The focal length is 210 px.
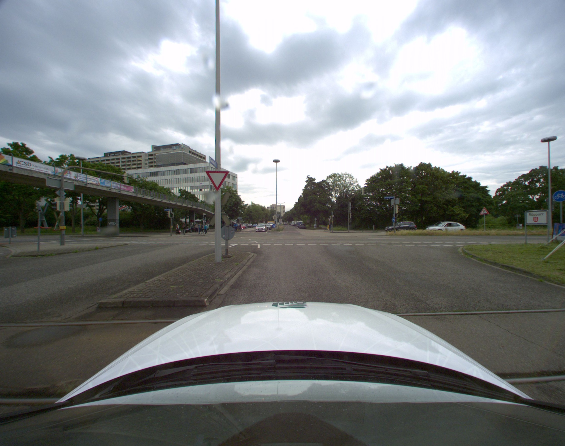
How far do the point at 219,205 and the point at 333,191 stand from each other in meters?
34.1

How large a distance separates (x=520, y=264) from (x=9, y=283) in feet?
47.3

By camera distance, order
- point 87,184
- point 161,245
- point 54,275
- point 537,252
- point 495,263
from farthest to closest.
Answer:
point 87,184
point 161,245
point 537,252
point 495,263
point 54,275

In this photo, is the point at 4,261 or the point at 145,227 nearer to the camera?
the point at 4,261

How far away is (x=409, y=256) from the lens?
8.36 meters

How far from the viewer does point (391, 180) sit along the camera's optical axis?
42.8 m

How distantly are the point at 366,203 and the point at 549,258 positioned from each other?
129 ft

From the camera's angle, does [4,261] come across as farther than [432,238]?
No

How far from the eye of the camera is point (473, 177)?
142 feet

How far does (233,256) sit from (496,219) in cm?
10016

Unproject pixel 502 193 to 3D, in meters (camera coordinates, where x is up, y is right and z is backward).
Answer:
(6.77, 51.71, -50.48)

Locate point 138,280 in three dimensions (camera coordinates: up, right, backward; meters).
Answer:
(-1.54, -3.94, -5.62)

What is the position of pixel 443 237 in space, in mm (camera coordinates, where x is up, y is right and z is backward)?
(-1353, 14048, -18972)

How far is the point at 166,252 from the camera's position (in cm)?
1018

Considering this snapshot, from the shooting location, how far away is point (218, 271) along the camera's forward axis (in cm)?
606

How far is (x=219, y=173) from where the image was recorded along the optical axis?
758cm

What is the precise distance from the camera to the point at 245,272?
6.31m

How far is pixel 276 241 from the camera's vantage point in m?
15.3

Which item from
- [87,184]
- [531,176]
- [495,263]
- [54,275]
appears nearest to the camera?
[54,275]

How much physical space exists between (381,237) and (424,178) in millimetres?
32377

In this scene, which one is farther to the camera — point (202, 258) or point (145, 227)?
point (145, 227)

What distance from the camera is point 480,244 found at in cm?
1153

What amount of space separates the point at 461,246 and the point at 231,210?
36.8m
